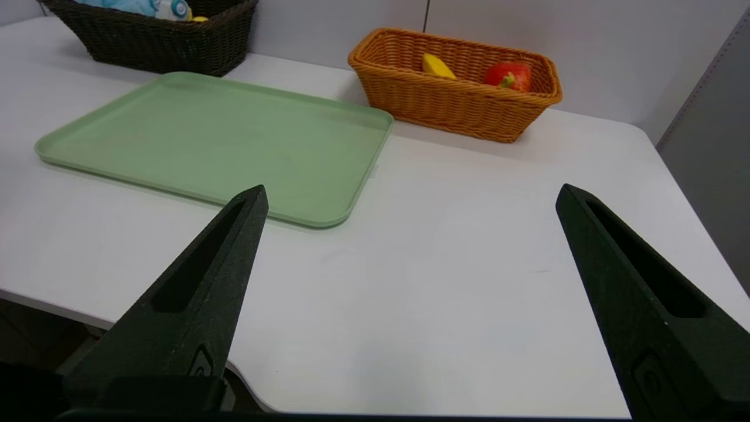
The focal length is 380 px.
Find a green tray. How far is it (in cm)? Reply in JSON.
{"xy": [217, 144], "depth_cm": 48.3}
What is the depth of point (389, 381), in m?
0.273
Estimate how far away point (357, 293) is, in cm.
33.0
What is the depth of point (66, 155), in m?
0.438
